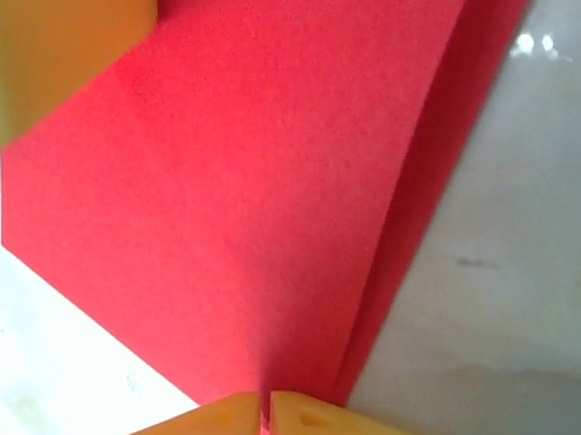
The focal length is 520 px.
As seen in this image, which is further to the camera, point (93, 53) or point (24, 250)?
point (24, 250)

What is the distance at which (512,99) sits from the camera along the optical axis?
0.059m

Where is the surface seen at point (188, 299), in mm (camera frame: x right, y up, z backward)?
(-19, -15, -97)

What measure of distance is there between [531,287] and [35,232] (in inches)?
4.15

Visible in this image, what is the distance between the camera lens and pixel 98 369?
12.1 centimetres

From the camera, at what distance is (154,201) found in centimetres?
9.5

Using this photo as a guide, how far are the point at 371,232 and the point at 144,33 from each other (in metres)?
0.044

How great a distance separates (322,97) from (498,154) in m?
0.024

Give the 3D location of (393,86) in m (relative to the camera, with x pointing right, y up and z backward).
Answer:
(0.013, 0.016, -0.066)

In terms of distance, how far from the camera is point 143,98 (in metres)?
0.089

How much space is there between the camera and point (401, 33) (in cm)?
6.3

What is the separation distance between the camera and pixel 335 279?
0.078 meters

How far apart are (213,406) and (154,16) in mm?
62

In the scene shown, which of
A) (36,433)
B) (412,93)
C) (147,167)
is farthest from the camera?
(36,433)

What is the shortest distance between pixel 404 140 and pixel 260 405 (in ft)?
0.160

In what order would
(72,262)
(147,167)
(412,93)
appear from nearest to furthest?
(412,93)
(147,167)
(72,262)

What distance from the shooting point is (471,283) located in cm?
6.7

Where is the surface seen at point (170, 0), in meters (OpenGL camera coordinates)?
(-0.019, 0.033, -0.079)

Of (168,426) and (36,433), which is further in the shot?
(36,433)

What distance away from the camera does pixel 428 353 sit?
0.241 feet

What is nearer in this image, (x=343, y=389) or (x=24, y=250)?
(x=343, y=389)

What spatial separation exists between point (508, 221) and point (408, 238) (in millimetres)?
13

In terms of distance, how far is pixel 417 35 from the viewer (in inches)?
2.46
